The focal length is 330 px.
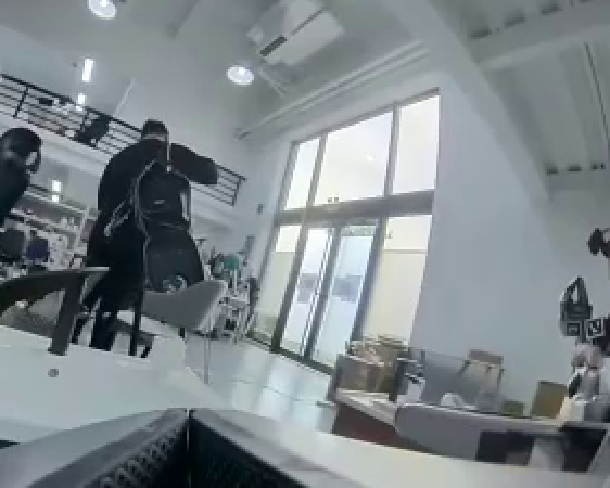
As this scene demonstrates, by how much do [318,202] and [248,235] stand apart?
1.58m

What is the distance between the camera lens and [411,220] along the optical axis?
15.249 ft

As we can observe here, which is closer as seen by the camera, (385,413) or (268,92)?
(385,413)

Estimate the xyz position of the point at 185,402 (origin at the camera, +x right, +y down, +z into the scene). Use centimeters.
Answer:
(-21.1, 30.8, 56.0)

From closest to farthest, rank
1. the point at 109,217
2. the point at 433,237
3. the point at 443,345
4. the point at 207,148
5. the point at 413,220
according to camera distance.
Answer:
the point at 109,217, the point at 443,345, the point at 433,237, the point at 413,220, the point at 207,148

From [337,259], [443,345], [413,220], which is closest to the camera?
[443,345]

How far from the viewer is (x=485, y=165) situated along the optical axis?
375.6 centimetres

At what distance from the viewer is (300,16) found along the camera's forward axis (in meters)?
4.58

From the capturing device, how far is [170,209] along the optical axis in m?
1.57

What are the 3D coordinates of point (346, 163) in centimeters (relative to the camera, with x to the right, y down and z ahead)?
(73.2, -136.1, 579.0)

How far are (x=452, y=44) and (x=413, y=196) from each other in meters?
2.99

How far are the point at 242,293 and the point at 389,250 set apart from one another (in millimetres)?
2533

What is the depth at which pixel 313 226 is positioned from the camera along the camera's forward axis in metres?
5.86

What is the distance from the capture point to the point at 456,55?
184.0cm

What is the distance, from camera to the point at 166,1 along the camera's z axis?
492.5 cm

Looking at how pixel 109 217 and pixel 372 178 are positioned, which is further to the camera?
pixel 372 178

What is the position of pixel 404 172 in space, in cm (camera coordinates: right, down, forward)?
(145.0, -100.8, 488.9)

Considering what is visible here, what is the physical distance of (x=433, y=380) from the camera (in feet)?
10.56

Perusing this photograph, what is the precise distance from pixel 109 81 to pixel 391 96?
5371 mm

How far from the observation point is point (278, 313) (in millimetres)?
5667

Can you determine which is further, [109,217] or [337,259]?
[337,259]

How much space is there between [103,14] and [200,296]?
5504 mm

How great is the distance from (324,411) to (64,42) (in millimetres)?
7211
